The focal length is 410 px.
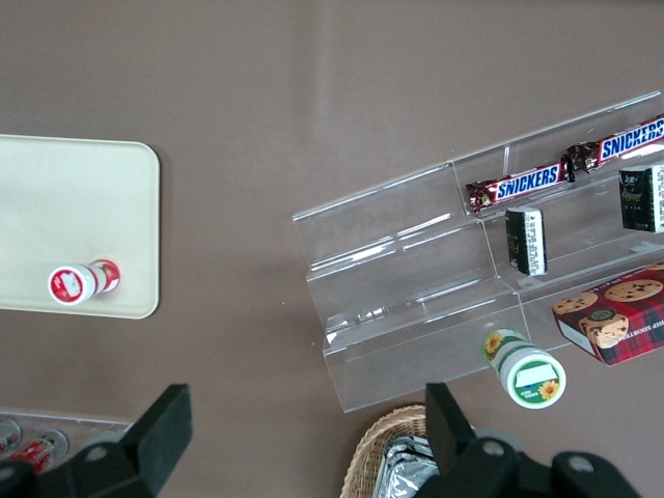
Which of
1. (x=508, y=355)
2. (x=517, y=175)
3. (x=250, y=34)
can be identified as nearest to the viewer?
(x=508, y=355)

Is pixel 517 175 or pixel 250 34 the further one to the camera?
pixel 250 34

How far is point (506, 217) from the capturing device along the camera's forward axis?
1.719ft

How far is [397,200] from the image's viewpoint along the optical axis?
1.895ft

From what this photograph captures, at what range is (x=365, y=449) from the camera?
58.9 cm

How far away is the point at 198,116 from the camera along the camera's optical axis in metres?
0.579

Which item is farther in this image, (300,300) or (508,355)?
(300,300)

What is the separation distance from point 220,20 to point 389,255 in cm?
39.5

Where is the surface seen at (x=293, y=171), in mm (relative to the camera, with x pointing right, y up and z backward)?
(-64, 105, -583)

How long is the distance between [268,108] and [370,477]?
0.572m

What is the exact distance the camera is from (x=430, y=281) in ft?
1.959

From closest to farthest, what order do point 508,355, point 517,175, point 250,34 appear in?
point 508,355 → point 517,175 → point 250,34

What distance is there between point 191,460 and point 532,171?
65.9 centimetres

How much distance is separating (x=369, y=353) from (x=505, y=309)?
194mm

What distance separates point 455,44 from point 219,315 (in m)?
0.507

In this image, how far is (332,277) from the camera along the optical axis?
596mm

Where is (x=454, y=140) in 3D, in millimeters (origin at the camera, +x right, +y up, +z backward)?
(160, 145, -566)

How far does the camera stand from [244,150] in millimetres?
581

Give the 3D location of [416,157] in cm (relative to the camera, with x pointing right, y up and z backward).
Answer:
(10.8, 12.3, -57.1)

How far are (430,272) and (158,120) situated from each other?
44.2 centimetres

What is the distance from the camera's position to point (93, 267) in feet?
1.854

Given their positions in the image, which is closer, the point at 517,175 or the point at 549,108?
the point at 517,175

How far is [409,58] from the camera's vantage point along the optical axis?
0.554 meters
